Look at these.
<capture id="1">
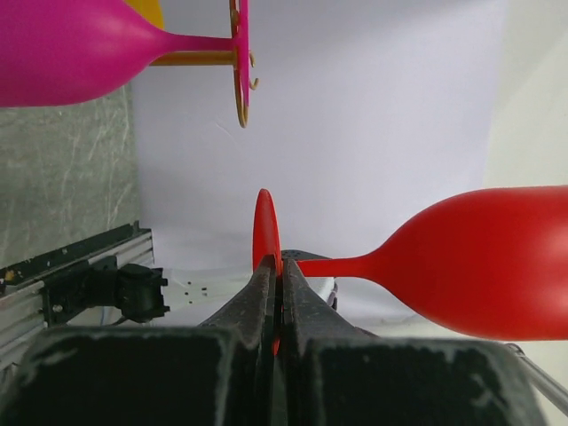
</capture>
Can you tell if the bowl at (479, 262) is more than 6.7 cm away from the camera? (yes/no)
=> yes
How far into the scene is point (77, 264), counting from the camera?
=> approx. 59 cm
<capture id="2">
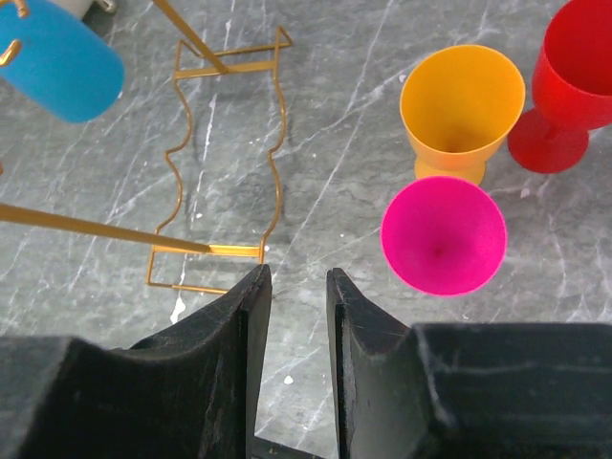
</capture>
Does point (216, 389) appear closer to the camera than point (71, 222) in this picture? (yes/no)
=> yes
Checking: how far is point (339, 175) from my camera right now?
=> approx. 46 cm
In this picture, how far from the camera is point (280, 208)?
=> approx. 48 cm
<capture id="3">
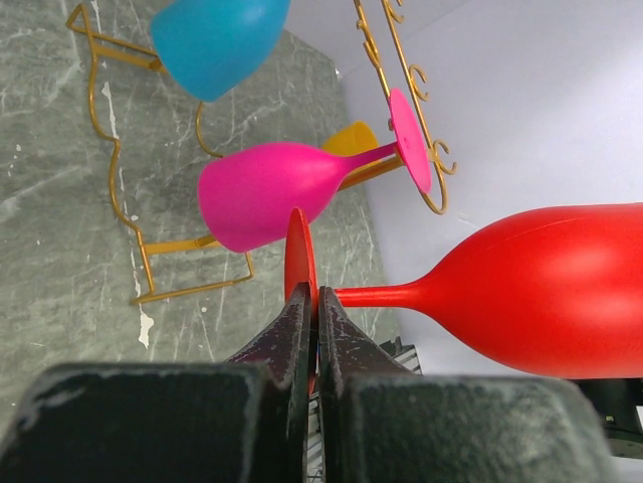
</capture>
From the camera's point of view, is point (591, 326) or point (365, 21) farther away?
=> point (365, 21)
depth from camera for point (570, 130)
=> approx. 74 cm
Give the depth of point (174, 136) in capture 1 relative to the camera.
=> approx. 84 cm
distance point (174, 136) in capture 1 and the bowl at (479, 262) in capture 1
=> approx. 80 cm
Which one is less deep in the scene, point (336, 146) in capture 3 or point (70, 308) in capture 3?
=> point (70, 308) in capture 3
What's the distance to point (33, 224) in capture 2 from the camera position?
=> approx. 24 cm
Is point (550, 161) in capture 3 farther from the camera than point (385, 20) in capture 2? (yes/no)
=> yes
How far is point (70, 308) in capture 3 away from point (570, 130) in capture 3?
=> approx. 85 cm
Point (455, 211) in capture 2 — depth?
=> approx. 30 cm
